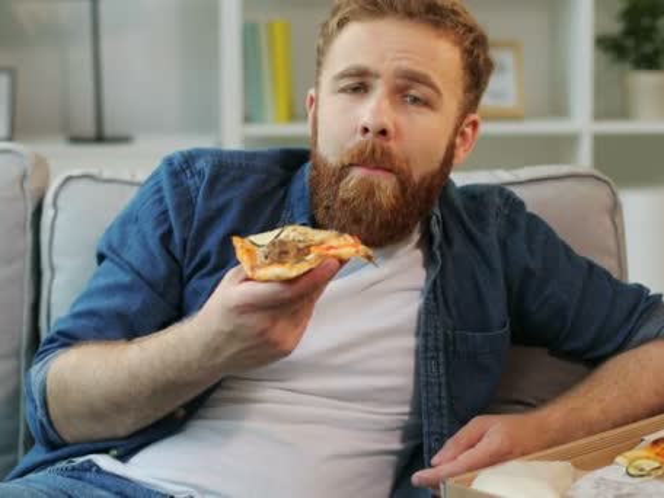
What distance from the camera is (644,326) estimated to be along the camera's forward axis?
1514mm

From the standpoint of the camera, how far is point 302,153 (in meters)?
1.59

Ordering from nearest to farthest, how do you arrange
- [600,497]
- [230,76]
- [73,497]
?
[600,497]
[73,497]
[230,76]

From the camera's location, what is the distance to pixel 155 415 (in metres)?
1.31

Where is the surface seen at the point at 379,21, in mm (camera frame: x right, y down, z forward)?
(58, -281, 1455)

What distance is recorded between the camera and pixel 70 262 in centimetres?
157

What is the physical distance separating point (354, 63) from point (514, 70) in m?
2.16

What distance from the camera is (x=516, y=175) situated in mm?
1721

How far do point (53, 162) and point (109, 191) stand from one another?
1589 millimetres

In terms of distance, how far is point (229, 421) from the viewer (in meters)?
1.37

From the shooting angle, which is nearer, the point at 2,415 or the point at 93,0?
the point at 2,415

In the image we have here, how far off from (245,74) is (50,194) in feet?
5.75

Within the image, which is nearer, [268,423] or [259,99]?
[268,423]

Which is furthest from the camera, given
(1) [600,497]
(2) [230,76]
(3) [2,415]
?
(2) [230,76]

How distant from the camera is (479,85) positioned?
159cm

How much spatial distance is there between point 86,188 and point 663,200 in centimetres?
214

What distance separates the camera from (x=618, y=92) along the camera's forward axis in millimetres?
3764

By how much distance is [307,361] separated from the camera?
4.57 ft

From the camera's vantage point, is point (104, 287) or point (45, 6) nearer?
point (104, 287)

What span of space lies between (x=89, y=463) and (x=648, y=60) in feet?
8.42

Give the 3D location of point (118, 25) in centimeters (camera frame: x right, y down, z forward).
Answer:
(-64, -67, 354)

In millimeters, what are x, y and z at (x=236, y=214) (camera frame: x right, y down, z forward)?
(-117, -42, 1446)

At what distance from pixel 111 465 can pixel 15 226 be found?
0.41 metres
